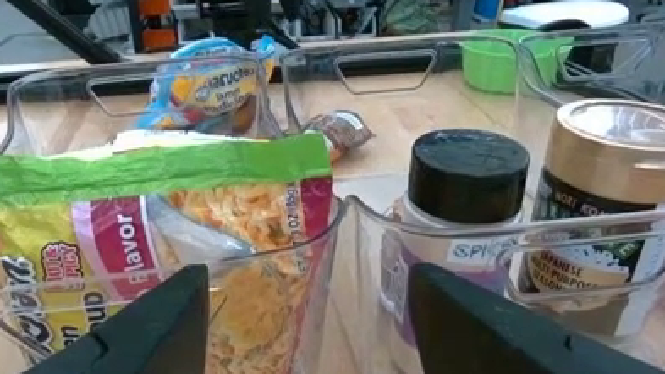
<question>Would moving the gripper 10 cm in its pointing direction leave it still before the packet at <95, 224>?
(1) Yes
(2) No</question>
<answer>(2)</answer>
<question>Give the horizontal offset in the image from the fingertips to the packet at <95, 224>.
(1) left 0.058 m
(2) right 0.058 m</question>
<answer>(1)</answer>
